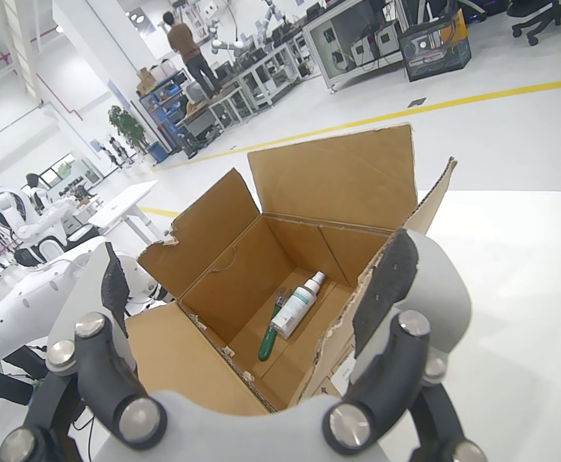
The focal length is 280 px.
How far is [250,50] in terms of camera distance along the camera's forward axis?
5.139m

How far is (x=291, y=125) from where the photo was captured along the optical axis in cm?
367.6

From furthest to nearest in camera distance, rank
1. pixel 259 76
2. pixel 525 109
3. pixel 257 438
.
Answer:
pixel 259 76, pixel 525 109, pixel 257 438

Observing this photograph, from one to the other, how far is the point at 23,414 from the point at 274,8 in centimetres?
661.4

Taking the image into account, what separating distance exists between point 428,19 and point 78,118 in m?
6.615

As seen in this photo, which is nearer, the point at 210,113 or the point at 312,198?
the point at 312,198

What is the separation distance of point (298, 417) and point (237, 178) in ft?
1.447

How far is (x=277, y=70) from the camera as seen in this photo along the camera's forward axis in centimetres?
518.8

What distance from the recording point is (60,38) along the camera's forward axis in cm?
508.3

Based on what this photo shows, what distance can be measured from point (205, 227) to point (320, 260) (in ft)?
0.713

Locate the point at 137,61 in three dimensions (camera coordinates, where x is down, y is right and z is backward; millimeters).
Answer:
(-3174, -2705, -4864)

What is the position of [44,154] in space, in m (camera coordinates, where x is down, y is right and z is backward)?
(-1.639, -5.046, -5.281)

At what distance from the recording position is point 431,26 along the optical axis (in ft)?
7.997

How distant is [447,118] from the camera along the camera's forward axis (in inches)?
77.93

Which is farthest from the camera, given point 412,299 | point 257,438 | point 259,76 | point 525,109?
point 259,76

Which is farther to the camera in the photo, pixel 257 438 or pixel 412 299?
pixel 412 299

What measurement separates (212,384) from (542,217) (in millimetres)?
530

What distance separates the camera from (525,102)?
1701 millimetres

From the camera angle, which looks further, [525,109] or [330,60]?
[330,60]

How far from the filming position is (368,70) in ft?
11.002

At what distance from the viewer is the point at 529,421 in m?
0.277

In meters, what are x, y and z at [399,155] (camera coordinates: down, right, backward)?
(-0.076, 0.118, -0.293)

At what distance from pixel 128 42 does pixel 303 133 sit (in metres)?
4.131
